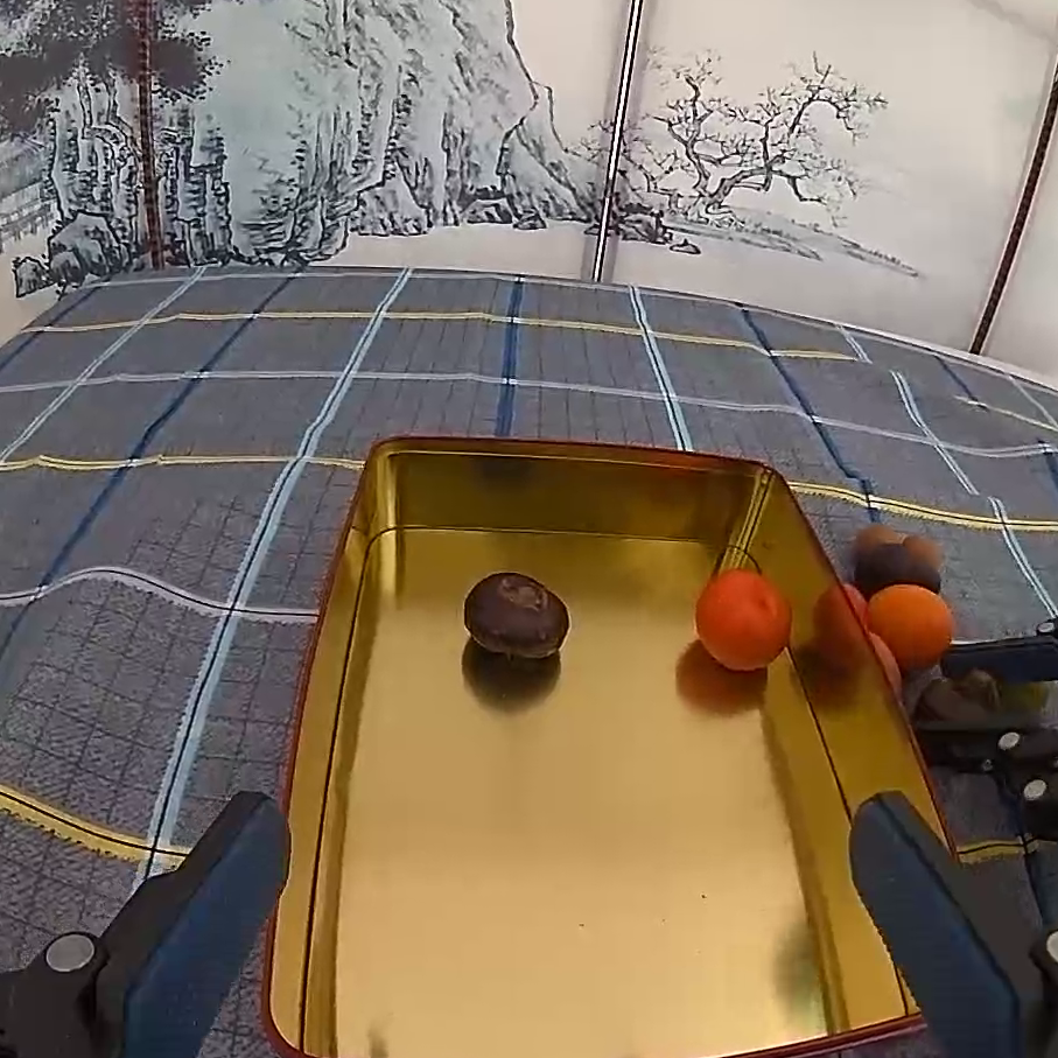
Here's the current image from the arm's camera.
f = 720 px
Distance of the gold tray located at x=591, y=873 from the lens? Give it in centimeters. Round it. Around 21 centimeters.
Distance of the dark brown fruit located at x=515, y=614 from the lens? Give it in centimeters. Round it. Around 26 centimeters.
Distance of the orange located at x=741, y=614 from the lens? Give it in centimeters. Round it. Around 26 centimeters.
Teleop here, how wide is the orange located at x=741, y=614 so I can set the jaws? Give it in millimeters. Somewhere near 38 millimeters.
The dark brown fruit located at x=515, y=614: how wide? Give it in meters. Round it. It's about 0.04 meters across.
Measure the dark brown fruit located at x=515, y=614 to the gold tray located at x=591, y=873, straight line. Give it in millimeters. Somewhere around 96 millimeters.
